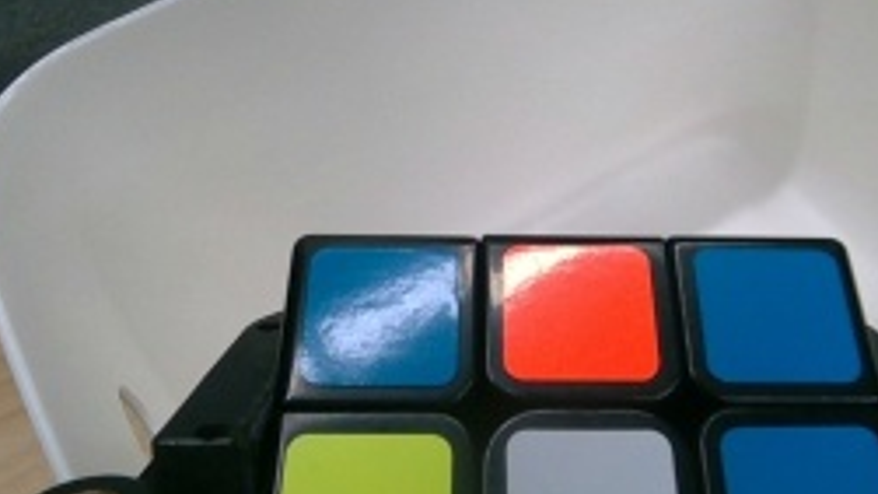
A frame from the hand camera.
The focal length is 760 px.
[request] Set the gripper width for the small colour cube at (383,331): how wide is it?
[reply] Around 0.7 inches across.
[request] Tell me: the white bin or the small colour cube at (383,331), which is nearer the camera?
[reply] Looks like the small colour cube.
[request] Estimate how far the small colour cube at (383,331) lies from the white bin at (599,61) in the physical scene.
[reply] ~8.0 inches
